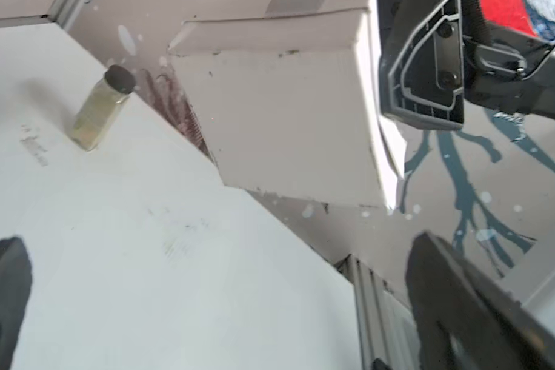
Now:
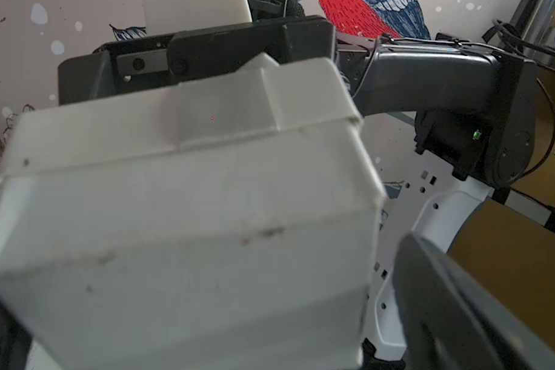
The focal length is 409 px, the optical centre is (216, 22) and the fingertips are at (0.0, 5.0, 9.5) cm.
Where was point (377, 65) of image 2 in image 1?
[554, 62]
